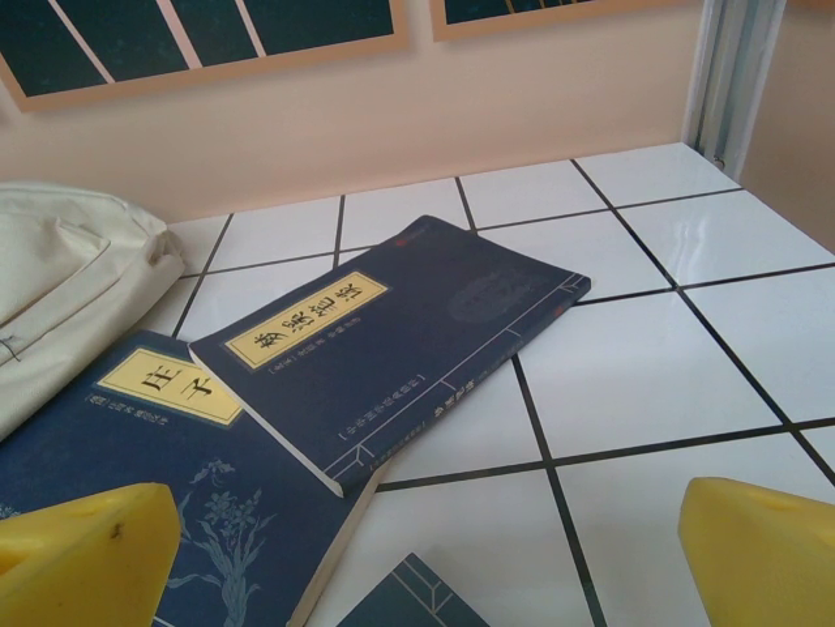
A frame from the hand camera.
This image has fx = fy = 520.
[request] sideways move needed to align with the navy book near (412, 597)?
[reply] Left 4 millimeters
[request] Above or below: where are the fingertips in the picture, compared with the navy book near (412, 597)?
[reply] Above
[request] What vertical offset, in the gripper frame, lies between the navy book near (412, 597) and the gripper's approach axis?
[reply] Down 84 millimeters
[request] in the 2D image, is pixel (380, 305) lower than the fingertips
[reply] No
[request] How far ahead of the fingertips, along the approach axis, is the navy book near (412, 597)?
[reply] ~41 millimeters
